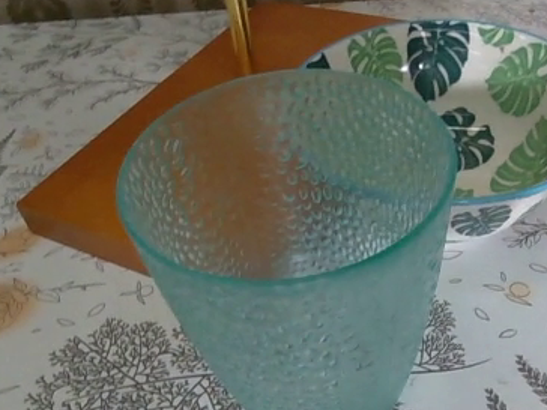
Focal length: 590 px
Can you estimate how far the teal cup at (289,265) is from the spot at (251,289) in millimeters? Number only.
82
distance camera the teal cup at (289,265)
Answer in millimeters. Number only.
193
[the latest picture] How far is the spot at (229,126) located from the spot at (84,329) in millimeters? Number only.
118
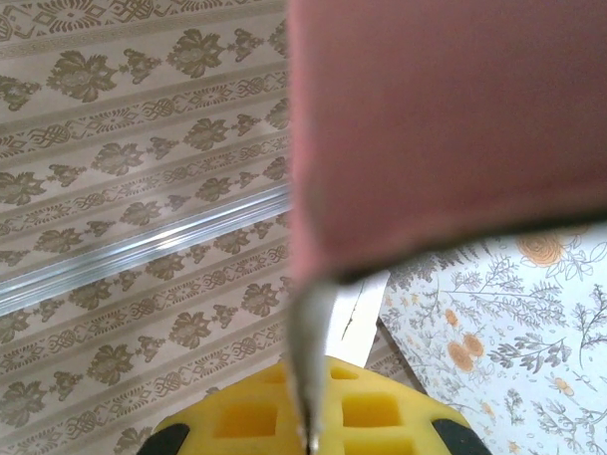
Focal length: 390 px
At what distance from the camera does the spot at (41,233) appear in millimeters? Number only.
609
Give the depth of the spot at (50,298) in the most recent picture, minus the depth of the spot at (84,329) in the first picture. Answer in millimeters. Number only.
449
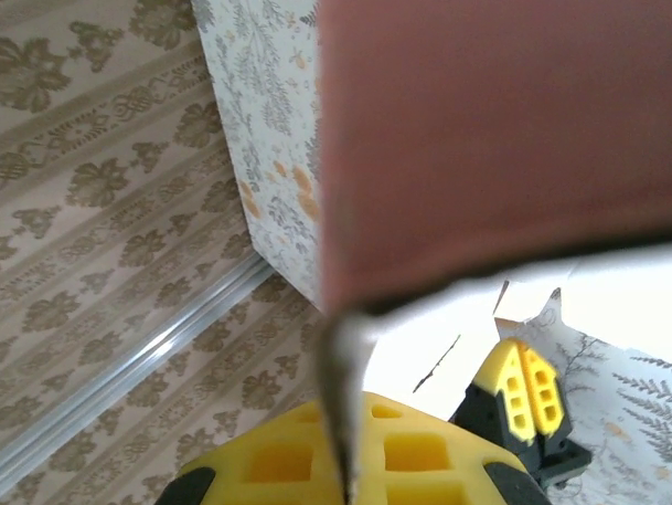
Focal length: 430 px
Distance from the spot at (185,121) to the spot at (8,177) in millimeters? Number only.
187
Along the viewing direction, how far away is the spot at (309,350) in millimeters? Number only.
779
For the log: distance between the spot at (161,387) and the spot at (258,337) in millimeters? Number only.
180
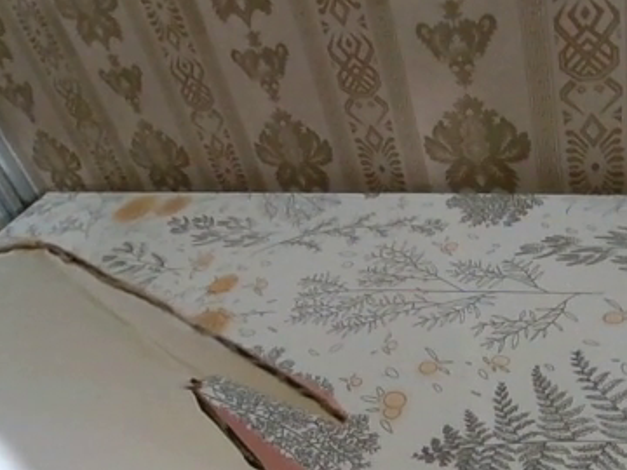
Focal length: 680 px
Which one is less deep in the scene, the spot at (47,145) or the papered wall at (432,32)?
papered wall at (432,32)
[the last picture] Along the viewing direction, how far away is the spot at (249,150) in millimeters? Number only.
539
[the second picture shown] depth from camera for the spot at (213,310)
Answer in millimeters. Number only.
707
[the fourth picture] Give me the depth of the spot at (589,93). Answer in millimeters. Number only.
387
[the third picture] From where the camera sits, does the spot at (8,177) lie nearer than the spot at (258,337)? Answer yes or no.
Yes.
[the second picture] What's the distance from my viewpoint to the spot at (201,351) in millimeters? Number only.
668
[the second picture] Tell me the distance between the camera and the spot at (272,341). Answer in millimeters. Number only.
691
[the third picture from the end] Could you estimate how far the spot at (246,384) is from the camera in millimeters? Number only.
77
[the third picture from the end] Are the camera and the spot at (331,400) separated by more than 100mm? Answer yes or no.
No.
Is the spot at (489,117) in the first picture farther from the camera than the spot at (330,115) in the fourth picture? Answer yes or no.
No.
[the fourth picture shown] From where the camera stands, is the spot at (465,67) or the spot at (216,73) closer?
spot at (465,67)
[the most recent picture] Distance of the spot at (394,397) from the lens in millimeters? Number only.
318
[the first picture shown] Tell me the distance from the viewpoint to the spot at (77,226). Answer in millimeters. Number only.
258
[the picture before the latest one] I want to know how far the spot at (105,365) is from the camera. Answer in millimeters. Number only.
711
